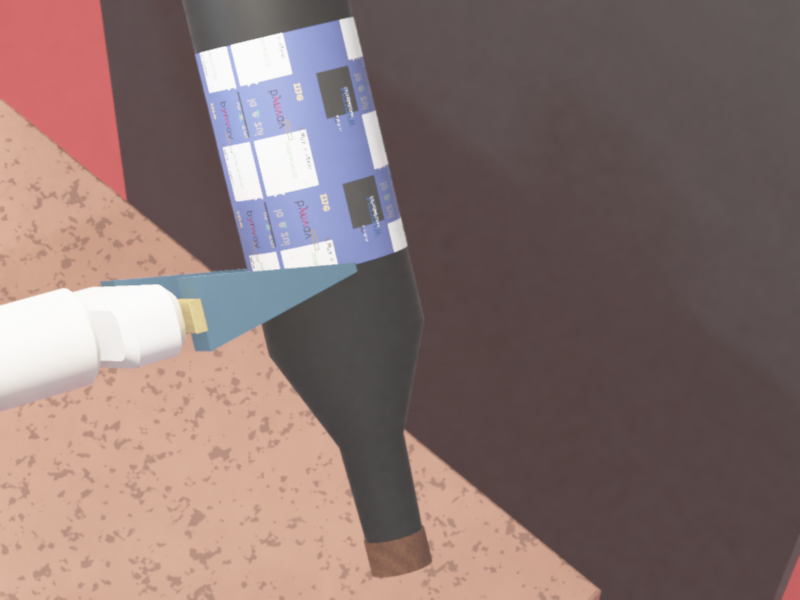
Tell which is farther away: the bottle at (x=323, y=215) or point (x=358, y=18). My answer is point (x=358, y=18).
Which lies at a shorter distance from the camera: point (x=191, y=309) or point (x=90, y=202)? That's point (x=191, y=309).
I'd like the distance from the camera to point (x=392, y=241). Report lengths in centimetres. It's 110.5cm away.
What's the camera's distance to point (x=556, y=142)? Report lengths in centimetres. 169.6cm from the camera.
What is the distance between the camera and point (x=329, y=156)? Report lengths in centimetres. Its depth is about 108.6cm.
